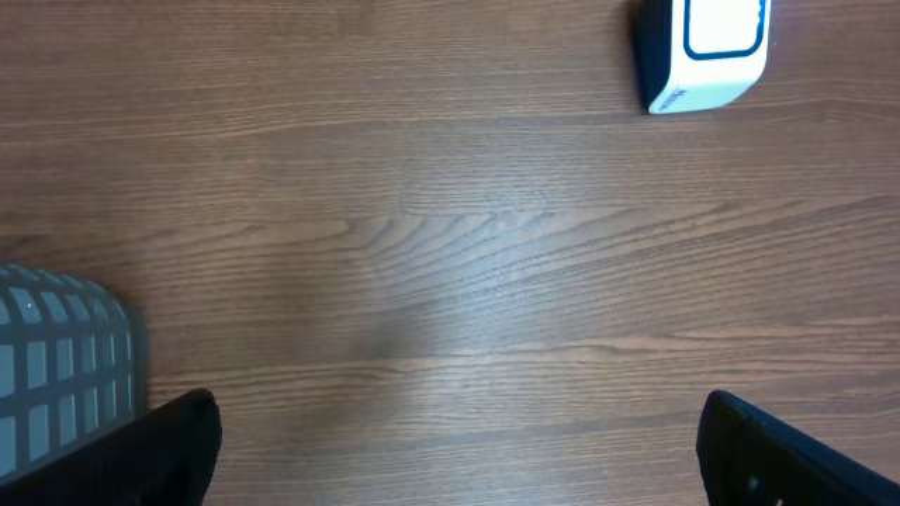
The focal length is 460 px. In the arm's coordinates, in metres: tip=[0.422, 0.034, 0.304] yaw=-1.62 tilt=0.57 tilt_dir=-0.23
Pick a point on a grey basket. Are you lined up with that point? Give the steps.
Grey basket: pixel (73, 356)
Going straight down, the gripper lands at: (411, 330)
Error right in the picture ≈ -0.212 m
Error up in the picture ≈ -0.010 m
Picture right, in the arm's axes = (cos(yaw), sin(yaw)) = (cos(-1.62), sin(-1.62)) = (-0.049, -0.999)
Picture up, in the arm's axes = (-sin(yaw), cos(yaw)) = (0.999, -0.049)
Move = error right × picture right + error up × picture up = -0.212 × (-0.049, -0.999) + (-0.010) × (0.999, -0.049) = (0.000, 0.212) m
Goal = tip + move = (0.422, 0.034) + (0.000, 0.212) = (0.422, 0.246) m
Distance to move = √(0.000² + 0.212²) = 0.212 m
Lined up (within 0.02 m)? 0.212 ≥ 0.02, so no
